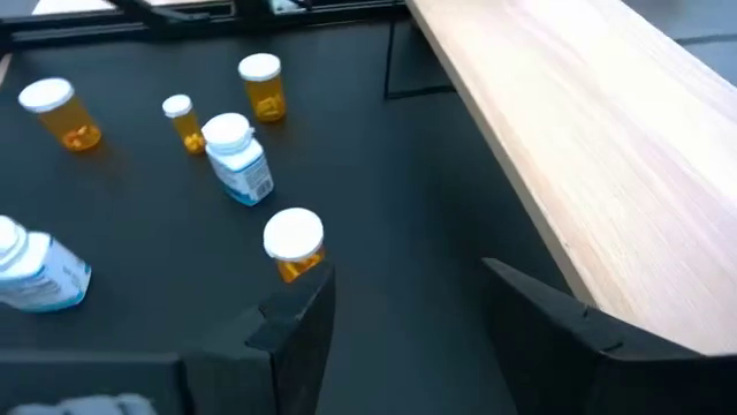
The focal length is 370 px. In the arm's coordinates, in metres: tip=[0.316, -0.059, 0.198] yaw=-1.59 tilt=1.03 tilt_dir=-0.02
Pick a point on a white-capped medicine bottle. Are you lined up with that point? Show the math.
White-capped medicine bottle: at (44, 274)
Spot straight below the gripper: (384, 411)
Error right in the image ≈ -0.257 m
Error up in the image ≈ 0.079 m
Image right, in the arm's axes = (cos(yaw), sin(yaw)) = (cos(-1.59), sin(-1.59)) = (-0.019, -1.000)
Image up, in the arm's axes = (-sin(yaw), cos(yaw)) = (1.000, -0.019)
Move = error right × image right + error up × image up = -0.257 × (-0.019, -1.000) + 0.079 × (1.000, -0.019) = (0.084, 0.255) m
Target = tip + move = (0.316, -0.059) + (0.084, 0.255) = (0.400, 0.196) m
Distance to move = √(0.084² + 0.255²) = 0.268 m
Lined up (within 0.02 m)? 0.268 ≥ 0.02, so no
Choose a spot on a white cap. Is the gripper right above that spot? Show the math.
White cap: at (293, 229)
Spot straight below the gripper: (384, 411)
Error right in the image ≈ -0.070 m
Error up in the image ≈ 0.110 m
Image right, in the arm's axes = (cos(yaw), sin(yaw)) = (cos(-1.59), sin(-1.59)) = (-0.019, -1.000)
Image up, in the arm's axes = (-sin(yaw), cos(yaw)) = (1.000, -0.019)
Move = error right × image right + error up × image up = -0.070 × (-0.019, -1.000) + 0.110 × (1.000, -0.019) = (0.111, 0.068) m
Target = tip + move = (0.316, -0.059) + (0.111, 0.068) = (0.427, 0.009) m
Distance to move = √(0.111² + 0.068²) = 0.130 m
Lined up (within 0.02 m)? 0.130 ≥ 0.02, so no
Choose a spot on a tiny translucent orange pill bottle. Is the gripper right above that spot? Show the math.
Tiny translucent orange pill bottle: at (50, 99)
Spot straight below the gripper: (384, 411)
Error right in the image ≈ -0.338 m
Error up in the image ≈ 0.266 m
Image right, in the arm's axes = (cos(yaw), sin(yaw)) = (cos(-1.59), sin(-1.59)) = (-0.019, -1.000)
Image up, in the arm's axes = (-sin(yaw), cos(yaw)) = (1.000, -0.019)
Move = error right × image right + error up × image up = -0.338 × (-0.019, -1.000) + 0.266 × (1.000, -0.019) = (0.272, 0.333) m
Target = tip + move = (0.316, -0.059) + (0.272, 0.333) = (0.588, 0.274) m
Distance to move = √(0.272² + 0.333²) = 0.430 m
Lined up (within 0.02 m)? 0.430 ≥ 0.02, so no
